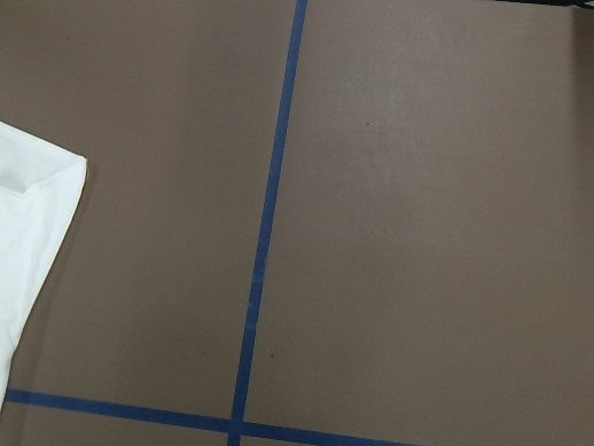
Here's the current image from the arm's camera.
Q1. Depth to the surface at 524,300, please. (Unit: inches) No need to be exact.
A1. Maybe 17 inches.

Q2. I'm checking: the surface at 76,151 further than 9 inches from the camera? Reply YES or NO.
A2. YES

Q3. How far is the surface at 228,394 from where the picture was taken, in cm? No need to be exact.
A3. About 42 centimeters from the camera.

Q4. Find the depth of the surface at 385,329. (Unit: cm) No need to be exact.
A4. Maybe 43 centimeters.

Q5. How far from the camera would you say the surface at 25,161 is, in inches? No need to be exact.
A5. Depth: 19 inches.

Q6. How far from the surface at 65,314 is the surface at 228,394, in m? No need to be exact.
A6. Straight line: 0.15 meters.

